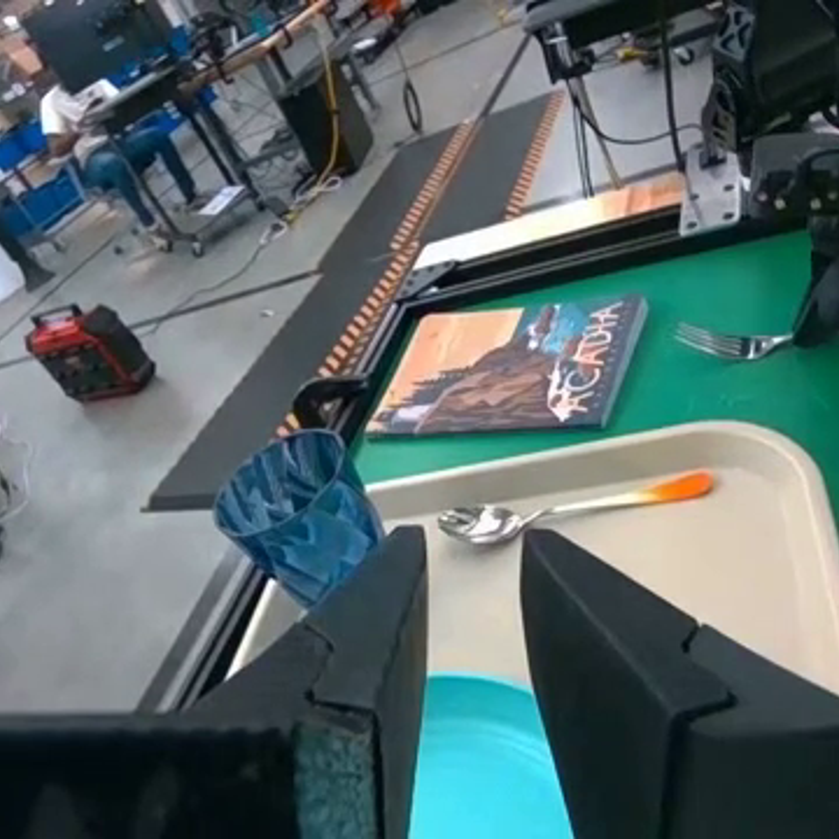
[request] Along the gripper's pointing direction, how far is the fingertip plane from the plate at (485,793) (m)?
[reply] ~0.205 meters
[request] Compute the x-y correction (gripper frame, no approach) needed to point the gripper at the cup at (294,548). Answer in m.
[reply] Left: 0.083 meters / down: 0.182 meters
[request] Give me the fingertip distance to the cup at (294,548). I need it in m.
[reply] ~0.384 meters
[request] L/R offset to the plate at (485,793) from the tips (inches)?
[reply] Right: 1.2 inches
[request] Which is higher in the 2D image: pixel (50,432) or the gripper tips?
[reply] Pixel (50,432)
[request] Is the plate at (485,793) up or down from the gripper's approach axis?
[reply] Down
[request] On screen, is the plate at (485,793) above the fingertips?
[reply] No
